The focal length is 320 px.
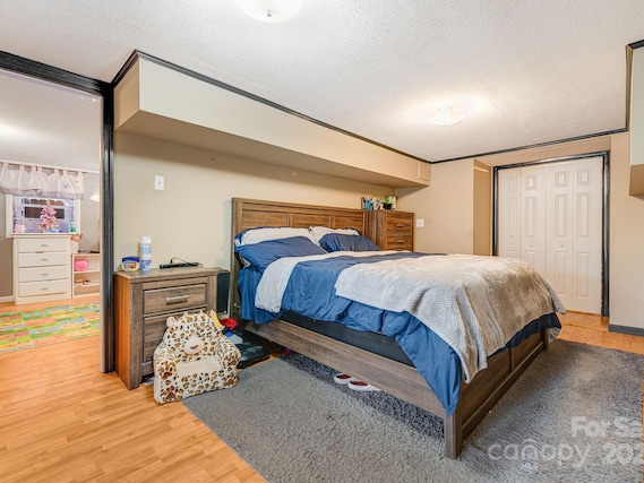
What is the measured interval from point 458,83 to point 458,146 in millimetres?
1729

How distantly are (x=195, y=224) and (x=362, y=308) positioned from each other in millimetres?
1768

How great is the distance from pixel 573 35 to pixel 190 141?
8.76ft

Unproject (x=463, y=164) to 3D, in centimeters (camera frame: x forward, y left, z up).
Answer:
(445, -196, 106)

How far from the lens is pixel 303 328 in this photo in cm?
229

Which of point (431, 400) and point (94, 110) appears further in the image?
point (94, 110)

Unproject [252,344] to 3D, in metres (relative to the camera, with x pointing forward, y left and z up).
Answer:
(2.65, 0.56, -0.84)

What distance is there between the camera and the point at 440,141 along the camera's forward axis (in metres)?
3.79

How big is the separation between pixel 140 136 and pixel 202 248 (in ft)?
3.33

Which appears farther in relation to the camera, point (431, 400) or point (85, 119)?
point (85, 119)

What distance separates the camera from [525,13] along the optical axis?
1.62 metres

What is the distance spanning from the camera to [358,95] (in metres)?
2.59

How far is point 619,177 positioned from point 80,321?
20.1 feet

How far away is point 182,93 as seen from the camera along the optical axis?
2188 millimetres

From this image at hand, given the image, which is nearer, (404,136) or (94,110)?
(94,110)

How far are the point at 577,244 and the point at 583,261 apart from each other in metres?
0.23

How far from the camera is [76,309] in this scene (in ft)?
14.2

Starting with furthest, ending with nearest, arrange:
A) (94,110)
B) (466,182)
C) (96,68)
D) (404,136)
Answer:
1. (466,182)
2. (404,136)
3. (94,110)
4. (96,68)

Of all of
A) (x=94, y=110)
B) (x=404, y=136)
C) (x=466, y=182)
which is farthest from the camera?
(x=466, y=182)

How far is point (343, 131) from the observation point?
3.40m

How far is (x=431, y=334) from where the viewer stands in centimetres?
153

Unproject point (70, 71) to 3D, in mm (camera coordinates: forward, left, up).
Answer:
(2255, 1732, 1171)

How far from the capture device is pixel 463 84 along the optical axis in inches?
93.8
